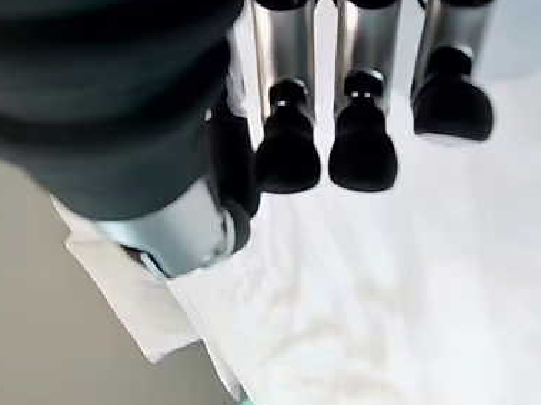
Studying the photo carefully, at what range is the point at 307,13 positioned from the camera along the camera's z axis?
0.412 ft

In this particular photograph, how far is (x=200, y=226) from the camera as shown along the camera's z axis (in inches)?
3.75

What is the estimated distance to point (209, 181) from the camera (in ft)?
0.299

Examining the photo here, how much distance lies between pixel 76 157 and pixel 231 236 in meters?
0.055

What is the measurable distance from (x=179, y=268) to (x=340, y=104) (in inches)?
2.68

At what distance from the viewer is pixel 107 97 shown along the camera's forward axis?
56 millimetres

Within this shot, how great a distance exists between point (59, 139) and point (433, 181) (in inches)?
6.88

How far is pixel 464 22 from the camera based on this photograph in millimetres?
105

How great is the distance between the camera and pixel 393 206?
0.234 meters

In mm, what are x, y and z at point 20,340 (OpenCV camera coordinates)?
(-727, 401, 1407)

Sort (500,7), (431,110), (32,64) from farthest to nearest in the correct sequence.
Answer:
(500,7)
(431,110)
(32,64)

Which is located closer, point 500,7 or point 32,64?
point 32,64

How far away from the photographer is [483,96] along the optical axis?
4.23 inches

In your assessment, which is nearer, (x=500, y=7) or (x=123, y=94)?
(x=123, y=94)

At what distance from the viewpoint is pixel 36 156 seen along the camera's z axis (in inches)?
2.45

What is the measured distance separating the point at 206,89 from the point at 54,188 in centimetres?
2.7

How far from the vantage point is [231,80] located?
120 mm

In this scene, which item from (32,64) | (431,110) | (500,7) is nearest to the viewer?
(32,64)

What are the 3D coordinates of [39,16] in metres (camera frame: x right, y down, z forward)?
(-0.024, -0.019, 0.047)

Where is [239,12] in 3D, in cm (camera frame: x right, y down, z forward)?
(-0.4, -2.7, 6.3)

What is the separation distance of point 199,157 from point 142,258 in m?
0.030

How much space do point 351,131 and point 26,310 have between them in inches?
59.78
